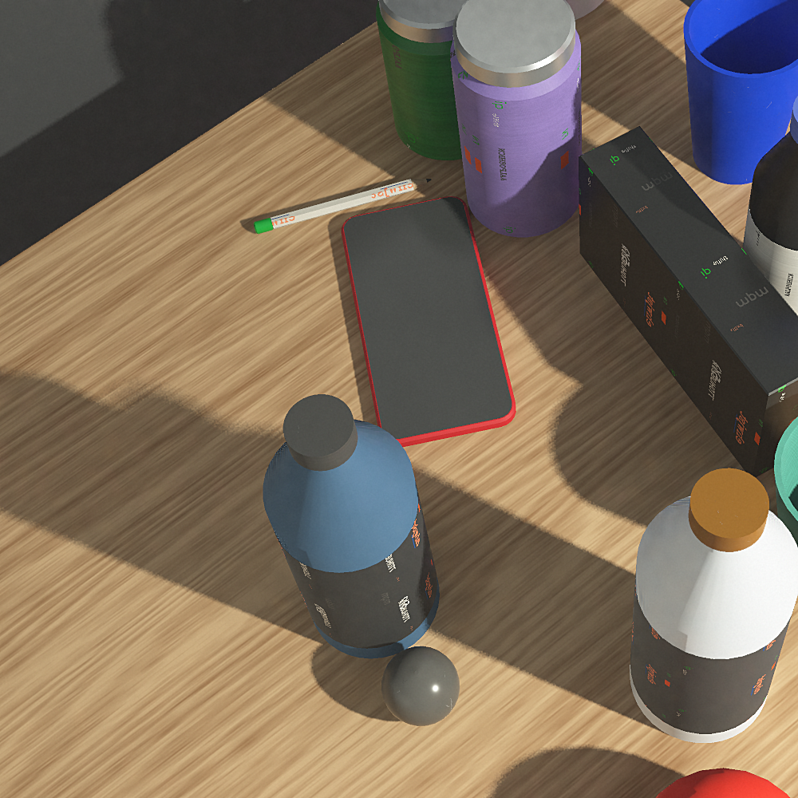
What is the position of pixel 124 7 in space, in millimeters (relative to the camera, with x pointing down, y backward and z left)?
(-278, -1073, 194)

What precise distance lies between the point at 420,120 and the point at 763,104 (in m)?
0.200

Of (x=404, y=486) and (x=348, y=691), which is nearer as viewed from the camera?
(x=404, y=486)

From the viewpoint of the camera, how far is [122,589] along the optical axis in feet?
2.671

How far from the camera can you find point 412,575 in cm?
72.0

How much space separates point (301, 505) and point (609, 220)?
0.862 feet

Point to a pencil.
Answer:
[337,205]

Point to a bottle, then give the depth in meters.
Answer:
(711, 608), 0.611 meters

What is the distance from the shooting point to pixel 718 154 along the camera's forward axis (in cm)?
87.8

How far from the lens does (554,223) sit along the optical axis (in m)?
0.887

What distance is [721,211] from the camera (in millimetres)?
892

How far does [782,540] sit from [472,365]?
0.269 m

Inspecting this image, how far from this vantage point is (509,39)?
0.782 meters

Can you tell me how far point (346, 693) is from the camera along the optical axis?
2.530 ft

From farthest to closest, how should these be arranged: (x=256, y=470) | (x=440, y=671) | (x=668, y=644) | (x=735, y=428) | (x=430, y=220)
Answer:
1. (x=430, y=220)
2. (x=256, y=470)
3. (x=735, y=428)
4. (x=440, y=671)
5. (x=668, y=644)

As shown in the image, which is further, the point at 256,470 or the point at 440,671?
the point at 256,470

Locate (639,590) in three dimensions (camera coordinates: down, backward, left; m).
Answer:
(0.081, -0.640, -0.102)

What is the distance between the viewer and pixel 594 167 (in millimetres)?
805

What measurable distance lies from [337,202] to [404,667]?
313mm
